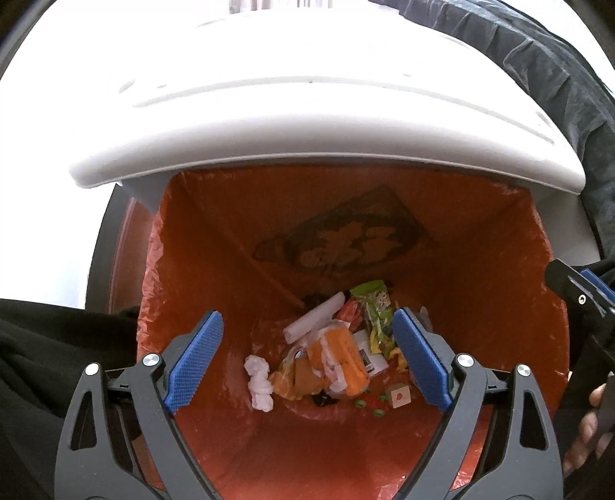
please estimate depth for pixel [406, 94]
Roughly 10.7 centimetres.
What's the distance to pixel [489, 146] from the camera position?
Roughly 11.1 centimetres.
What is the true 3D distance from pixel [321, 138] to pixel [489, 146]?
Roughly 11.4 centimetres.
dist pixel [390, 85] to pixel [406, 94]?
Roughly 1.2 centimetres.
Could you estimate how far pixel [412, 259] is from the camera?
Roughly 29.5 centimetres.
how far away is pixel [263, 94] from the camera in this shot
Roughly 9.7 centimetres.
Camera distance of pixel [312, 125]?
Roughly 9.9 centimetres.
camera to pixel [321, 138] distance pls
Roughly 10.5 centimetres.
